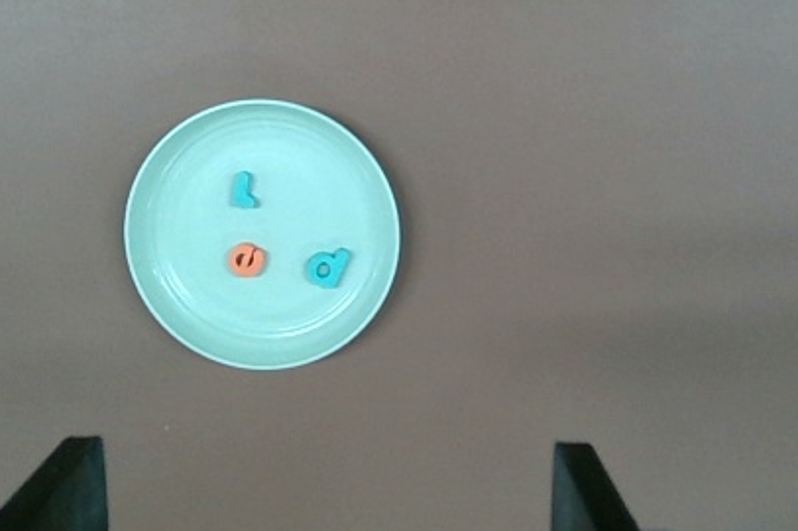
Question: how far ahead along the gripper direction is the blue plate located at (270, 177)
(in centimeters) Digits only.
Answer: 40.5

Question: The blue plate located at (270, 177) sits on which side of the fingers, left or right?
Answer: left

